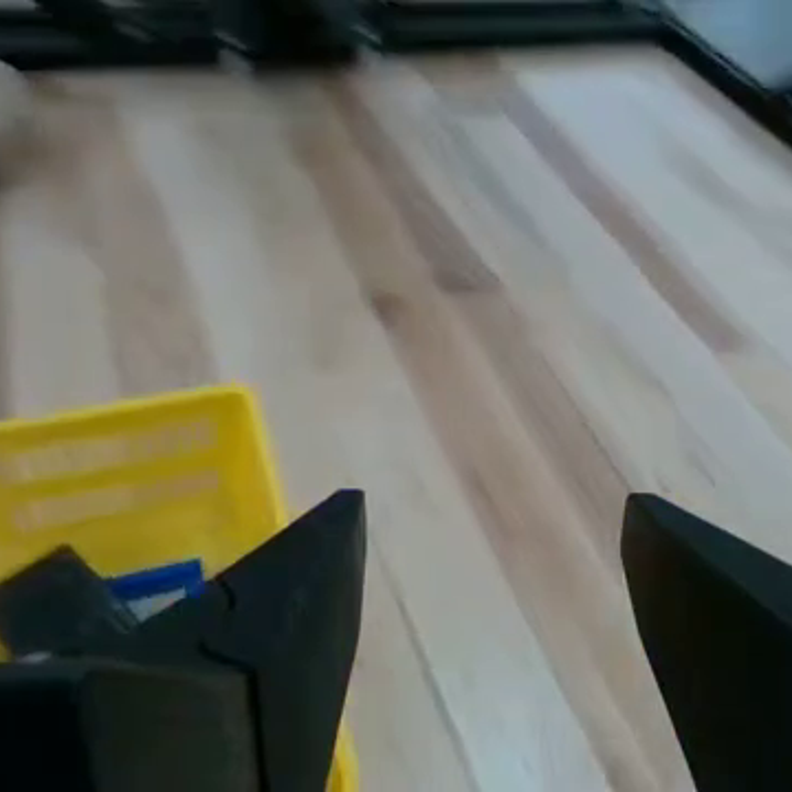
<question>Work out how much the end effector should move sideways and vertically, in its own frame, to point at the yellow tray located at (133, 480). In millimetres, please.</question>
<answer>125 to the left / 70 down</answer>
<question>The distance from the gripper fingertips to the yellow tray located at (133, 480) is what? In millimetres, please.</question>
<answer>209</answer>
